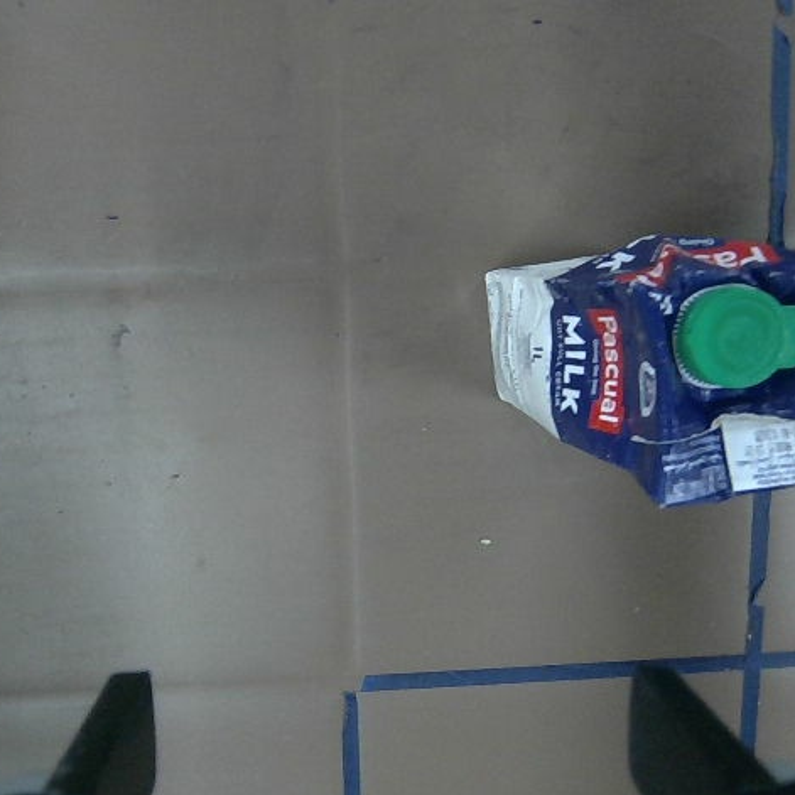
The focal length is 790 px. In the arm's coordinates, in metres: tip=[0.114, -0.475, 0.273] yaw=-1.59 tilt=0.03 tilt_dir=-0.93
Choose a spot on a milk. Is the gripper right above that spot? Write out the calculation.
Milk: pixel (665, 372)
Spot straight below the gripper: (341, 462)
Error right in the image ≈ 0.097 m
Error up in the image ≈ 0.058 m
Image right, in the arm's axes = (cos(yaw), sin(yaw)) = (cos(-1.59), sin(-1.59)) = (-0.019, -1.000)
Image up, in the arm's axes = (-sin(yaw), cos(yaw)) = (1.000, -0.019)
Move = error right × image right + error up × image up = 0.097 × (-0.019, -1.000) + 0.058 × (1.000, -0.019) = (0.056, -0.098) m
Target = tip + move = (0.114, -0.475) + (0.056, -0.098) = (0.170, -0.573) m
Length of the move = √(0.056² + (-0.098)²) = 0.113 m
Lined up (within 0.02 m)? 0.113 ≥ 0.02, so no
